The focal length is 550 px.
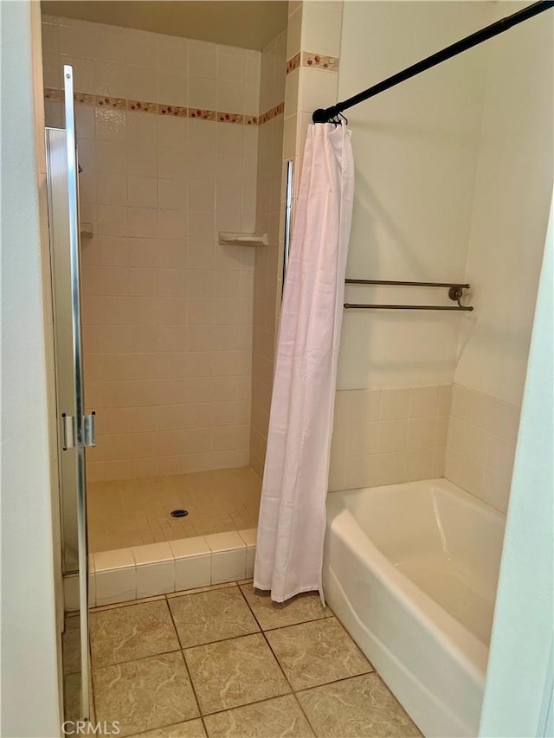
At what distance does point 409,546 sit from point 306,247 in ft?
4.35

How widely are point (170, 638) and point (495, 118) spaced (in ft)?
7.67

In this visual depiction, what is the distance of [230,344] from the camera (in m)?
3.12

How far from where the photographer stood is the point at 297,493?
6.84 feet

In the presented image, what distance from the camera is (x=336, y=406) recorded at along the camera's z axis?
7.49ft

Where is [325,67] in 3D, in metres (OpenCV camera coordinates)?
(0.18, -1.11, 2.02)

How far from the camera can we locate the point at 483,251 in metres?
2.30

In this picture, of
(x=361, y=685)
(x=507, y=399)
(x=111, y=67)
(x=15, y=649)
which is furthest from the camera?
(x=111, y=67)

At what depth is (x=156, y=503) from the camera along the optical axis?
9.17 ft

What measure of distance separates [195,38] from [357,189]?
1.28 metres

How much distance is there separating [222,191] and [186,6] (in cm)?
85

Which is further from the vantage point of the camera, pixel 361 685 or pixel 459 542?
pixel 459 542

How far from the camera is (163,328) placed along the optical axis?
9.74ft

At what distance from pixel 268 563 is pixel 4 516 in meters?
1.56

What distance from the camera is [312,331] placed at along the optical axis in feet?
6.50

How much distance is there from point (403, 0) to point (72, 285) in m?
1.75

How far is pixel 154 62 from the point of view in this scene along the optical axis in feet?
8.79

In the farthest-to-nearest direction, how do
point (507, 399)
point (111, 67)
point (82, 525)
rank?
point (111, 67) → point (507, 399) → point (82, 525)

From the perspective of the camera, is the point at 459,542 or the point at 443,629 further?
the point at 459,542

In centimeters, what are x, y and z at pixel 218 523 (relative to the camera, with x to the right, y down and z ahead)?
(-28, 73, 261)

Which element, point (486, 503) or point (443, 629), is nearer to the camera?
point (443, 629)

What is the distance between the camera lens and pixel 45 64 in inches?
99.0

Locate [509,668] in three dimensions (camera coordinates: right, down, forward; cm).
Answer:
(34, 44, 80)
